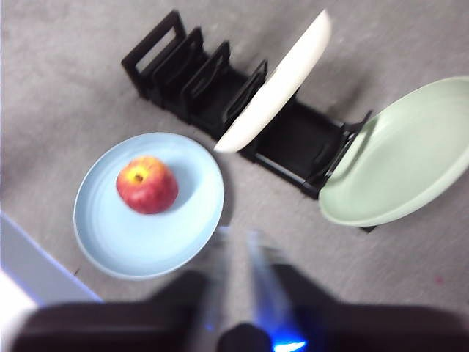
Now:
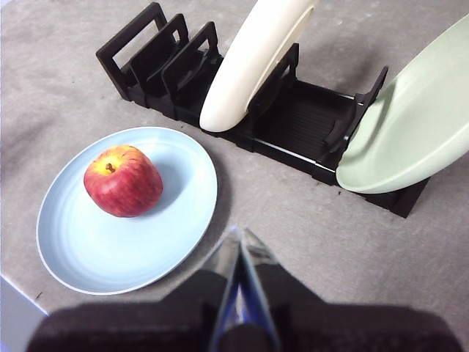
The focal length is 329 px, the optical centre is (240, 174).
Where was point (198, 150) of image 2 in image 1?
[208, 158]
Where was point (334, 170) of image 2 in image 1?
[318, 190]
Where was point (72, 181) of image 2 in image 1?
[100, 176]
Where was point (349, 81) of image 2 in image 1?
[341, 103]
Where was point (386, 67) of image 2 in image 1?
[371, 111]
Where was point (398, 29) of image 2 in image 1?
[391, 55]
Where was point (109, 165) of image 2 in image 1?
[138, 176]
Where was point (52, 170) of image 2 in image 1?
[79, 162]
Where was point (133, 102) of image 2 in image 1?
[150, 101]
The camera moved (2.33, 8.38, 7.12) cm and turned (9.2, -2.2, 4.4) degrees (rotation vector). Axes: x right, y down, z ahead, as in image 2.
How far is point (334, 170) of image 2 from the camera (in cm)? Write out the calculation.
Match in image 1: (318, 190)
Lens distortion: small
Without the rotation = (318, 190) rotated by (-9.2, 2.2, -4.4) degrees = (336, 237)
Disparity in y = 237 − 170 = 67 px
Pixels from centre = 237 − 174 = 63 px
Depth = (focal length × move down − pixels from centre × move ahead) / disparity = (329 × 8.38 − 63 × 7.12) / 67 = (2757.02 − 448.56) / 67 = 2308.46 / 67 = 34.5 cm
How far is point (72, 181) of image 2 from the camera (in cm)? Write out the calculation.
Match in image 1: (100, 176)
Lens distortion: small
Without the rotation = (100, 176) rotated by (-9.2, 2.2, -4.4) degrees = (115, 239)
Disparity in y = 239 − 181 = 58 px
Pixels from centre = 239 − 174 = 65 px
Depth = (focal length × move down − pixels from centre × move ahead) / disparity = (329 × 8.38 − 65 × 7.12) / 58 = (2757.02 − 462.8) / 58 = 2294.22 / 58 = 39.6 cm
